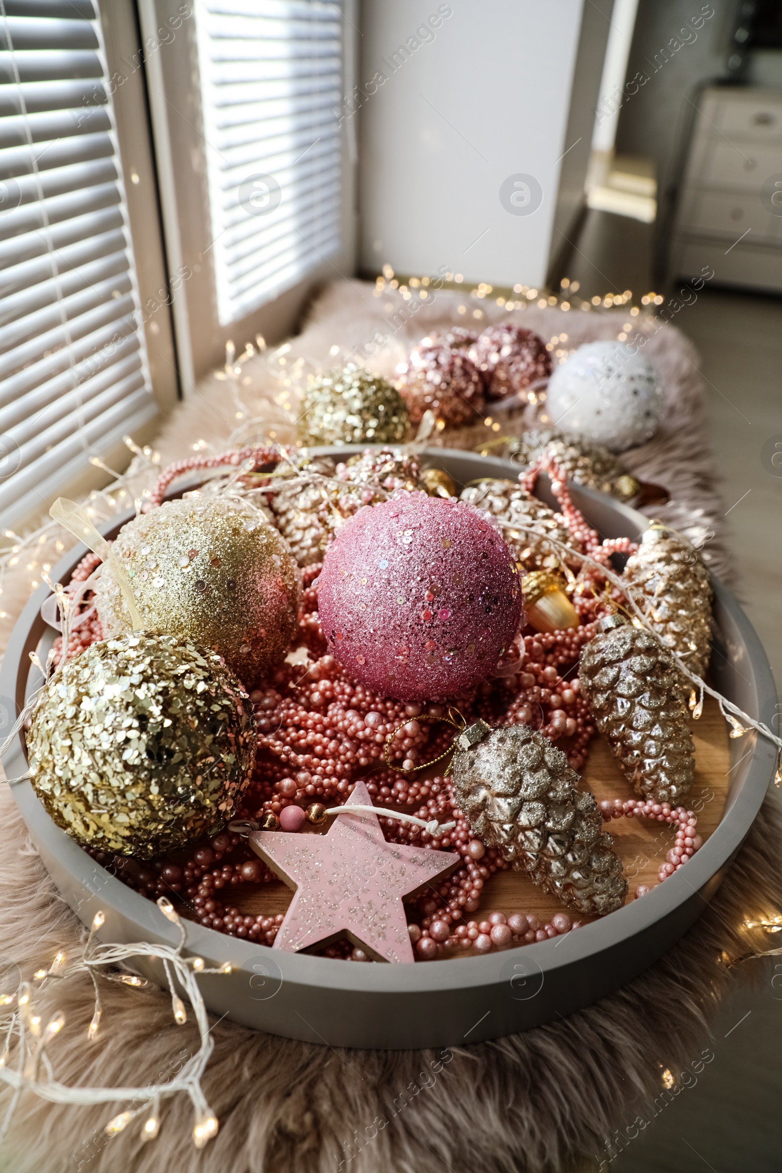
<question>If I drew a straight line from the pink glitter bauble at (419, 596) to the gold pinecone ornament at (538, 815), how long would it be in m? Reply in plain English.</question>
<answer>A straight line from the pink glitter bauble at (419, 596) to the gold pinecone ornament at (538, 815) would be 0.092 m long.</answer>
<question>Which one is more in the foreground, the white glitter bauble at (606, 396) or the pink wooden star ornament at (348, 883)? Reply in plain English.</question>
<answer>The nearer to the camera, of the white glitter bauble at (606, 396) and the pink wooden star ornament at (348, 883), is the pink wooden star ornament.</answer>
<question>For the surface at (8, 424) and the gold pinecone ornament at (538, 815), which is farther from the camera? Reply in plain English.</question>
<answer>Between the gold pinecone ornament at (538, 815) and the surface at (8, 424), the one that lies farther from the camera is the surface at (8, 424).</answer>
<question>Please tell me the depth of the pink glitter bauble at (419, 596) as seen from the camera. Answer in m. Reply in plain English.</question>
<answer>The pink glitter bauble at (419, 596) sits 0.365 m from the camera.</answer>
